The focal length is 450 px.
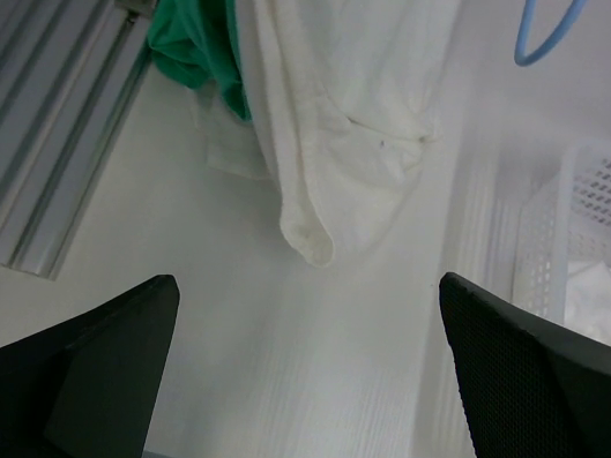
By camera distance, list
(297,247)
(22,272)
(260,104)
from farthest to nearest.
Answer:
(22,272), (297,247), (260,104)

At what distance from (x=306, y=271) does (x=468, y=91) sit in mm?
292

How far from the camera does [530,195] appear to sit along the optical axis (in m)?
0.51

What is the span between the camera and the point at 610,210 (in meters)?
0.48

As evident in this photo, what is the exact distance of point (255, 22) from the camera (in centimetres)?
18.6

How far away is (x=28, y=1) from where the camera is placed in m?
0.43

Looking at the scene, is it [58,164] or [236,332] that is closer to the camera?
[58,164]

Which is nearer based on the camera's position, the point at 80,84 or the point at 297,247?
the point at 297,247

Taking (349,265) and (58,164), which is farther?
(349,265)

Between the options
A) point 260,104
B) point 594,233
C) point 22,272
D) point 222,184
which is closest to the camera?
point 260,104

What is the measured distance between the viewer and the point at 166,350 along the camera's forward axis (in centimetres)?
13.8

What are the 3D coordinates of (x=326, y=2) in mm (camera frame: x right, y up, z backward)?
(10, 112, -221)

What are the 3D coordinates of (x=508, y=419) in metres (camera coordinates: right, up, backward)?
(0.044, -0.042, -0.098)

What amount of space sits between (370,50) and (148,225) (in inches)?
9.22

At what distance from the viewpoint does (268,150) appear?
28.0 cm

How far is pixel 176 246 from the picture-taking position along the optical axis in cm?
39.2

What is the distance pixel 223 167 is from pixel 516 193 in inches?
12.71

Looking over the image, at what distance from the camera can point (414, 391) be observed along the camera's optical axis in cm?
41.4

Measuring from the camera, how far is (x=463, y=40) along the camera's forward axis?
0.54 metres

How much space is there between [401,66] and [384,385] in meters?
0.28

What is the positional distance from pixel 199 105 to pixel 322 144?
0.18 m

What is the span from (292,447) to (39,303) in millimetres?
236

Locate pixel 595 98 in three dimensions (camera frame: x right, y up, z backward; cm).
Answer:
(36.9, 16.6, -57.1)
